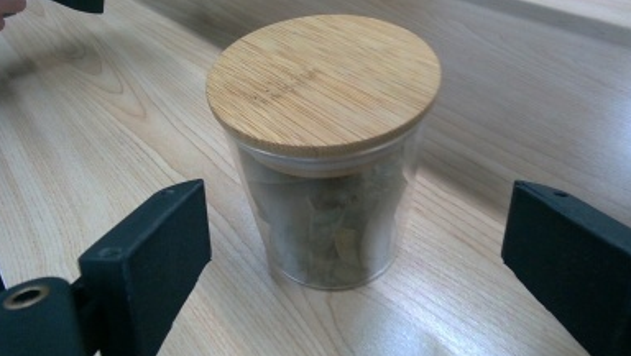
So how far away from us is the bamboo lid near (326, 84) in this picture?
Answer:
Approx. 0.097 meters
Give the depth of pixel (477, 140) relative to the camera.
Answer:
Approx. 0.197 meters
Say the depth of pixel (615, 304).
Answer:
Approx. 0.063 meters
Distance of pixel (380, 40) relative to the bamboo lid near (326, 84)?
Answer:
Approx. 0.028 meters
How far does the camera sit from pixel (442, 48)?
Answer:
Approx. 0.262 meters
What's the camera's distance to pixel (620, 256)?
Answer:
Approx. 0.061 meters
